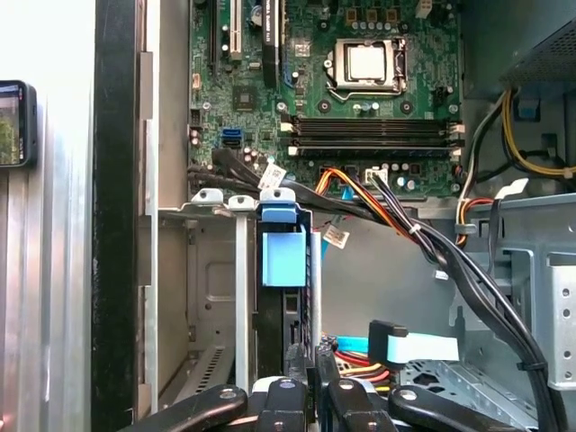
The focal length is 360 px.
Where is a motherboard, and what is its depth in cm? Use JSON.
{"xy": [307, 85], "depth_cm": 31.8}
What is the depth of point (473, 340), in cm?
30.5
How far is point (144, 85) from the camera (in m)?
0.161
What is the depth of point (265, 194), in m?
0.174
